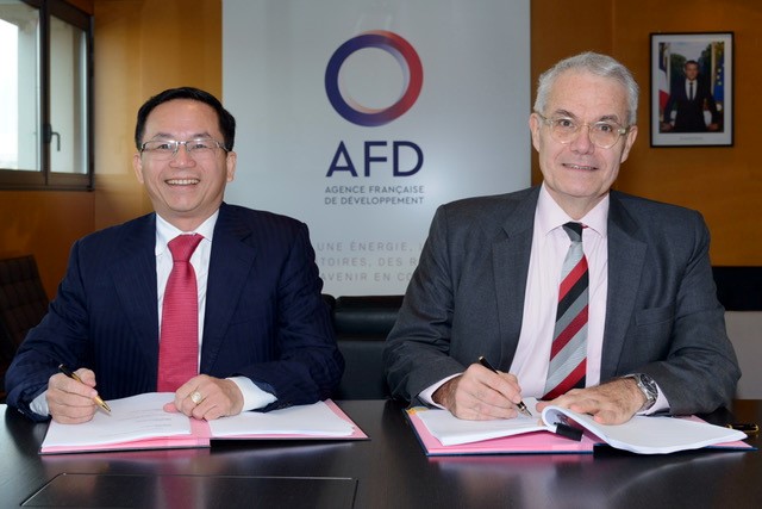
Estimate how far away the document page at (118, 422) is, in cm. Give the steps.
Edges: (43, 439), (190, 420)
True span: about 27.2 cm
Span in pixels = sqrt((190 - 43)^2 + (439 - 420)^2) = 148 px
Focal length: about 940 px
Depth = focal length * true span / span in pixels = 940 * 27.2 / 148 = 172.8 cm
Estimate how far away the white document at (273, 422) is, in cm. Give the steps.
Edges: (209, 426), (354, 424)
True span: about 27.4 cm
Span in pixels = sqrt((354 - 209)^2 + (426 - 424)^2) = 145 px
Depth = focal length * true span / span in pixels = 940 * 27.4 / 145 = 177.6 cm
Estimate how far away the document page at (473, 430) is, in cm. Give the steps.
Edges: (425, 427), (540, 417)
True span: about 21.1 cm
Span in pixels = sqrt((540 - 425)^2 + (427 - 417)^2) = 115 px
Depth = focal length * true span / span in pixels = 940 * 21.1 / 115 = 172.5 cm
